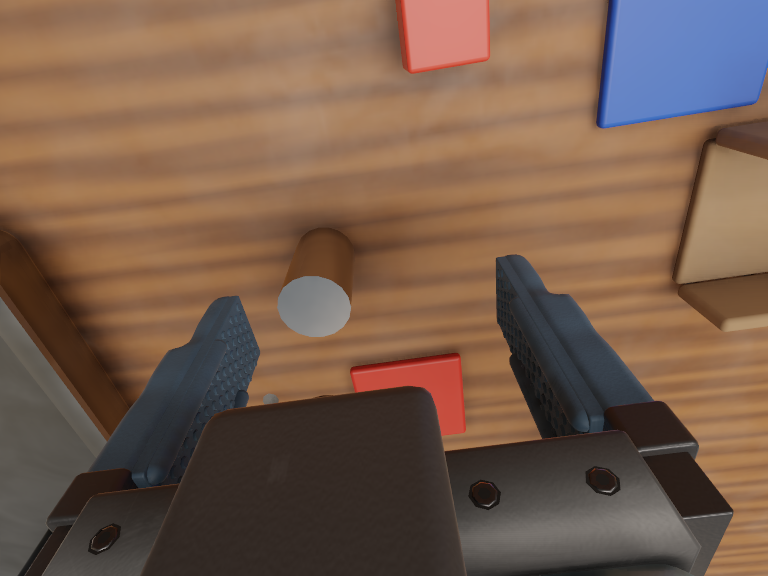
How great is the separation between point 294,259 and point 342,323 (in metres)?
0.045

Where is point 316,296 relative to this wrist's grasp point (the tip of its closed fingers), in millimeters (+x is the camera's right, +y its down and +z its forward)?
(-28, -3, 42)

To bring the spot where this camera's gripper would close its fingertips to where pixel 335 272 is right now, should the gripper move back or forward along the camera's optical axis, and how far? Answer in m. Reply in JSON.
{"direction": "forward", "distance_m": 0.047}

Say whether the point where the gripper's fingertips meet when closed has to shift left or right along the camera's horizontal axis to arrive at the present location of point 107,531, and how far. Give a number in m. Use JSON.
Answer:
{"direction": "left", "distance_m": 0.040}

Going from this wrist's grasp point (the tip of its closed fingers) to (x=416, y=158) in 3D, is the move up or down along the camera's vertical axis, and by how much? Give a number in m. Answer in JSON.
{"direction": "up", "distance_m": 0.078}

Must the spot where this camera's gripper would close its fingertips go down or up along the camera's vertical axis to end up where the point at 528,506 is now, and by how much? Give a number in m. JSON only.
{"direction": "down", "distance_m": 0.025}

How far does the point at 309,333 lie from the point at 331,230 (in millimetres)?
66

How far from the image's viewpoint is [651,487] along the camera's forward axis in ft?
0.198

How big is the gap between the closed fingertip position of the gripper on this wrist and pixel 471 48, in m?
0.114

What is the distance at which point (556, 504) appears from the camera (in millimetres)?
60

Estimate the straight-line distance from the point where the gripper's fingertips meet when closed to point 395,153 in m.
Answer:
0.106

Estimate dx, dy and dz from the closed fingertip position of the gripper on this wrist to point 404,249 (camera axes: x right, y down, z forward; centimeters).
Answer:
(1.8, -3.1, 9.7)

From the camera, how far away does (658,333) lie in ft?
0.963

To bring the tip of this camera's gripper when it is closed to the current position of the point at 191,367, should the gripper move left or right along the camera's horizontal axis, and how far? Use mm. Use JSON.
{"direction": "left", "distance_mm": 51}

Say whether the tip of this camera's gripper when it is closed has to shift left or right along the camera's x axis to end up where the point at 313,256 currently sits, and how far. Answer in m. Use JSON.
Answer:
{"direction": "left", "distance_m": 0.031}

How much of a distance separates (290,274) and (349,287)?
0.098 feet

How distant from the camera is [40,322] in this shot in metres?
0.247

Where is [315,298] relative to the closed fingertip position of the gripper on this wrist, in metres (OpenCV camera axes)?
(-0.028, -0.002, 0.042)

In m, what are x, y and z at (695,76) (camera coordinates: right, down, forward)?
(0.153, -0.104, 0.203)

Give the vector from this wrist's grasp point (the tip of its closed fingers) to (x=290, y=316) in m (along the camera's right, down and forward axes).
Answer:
(-0.042, 0.007, 0.047)
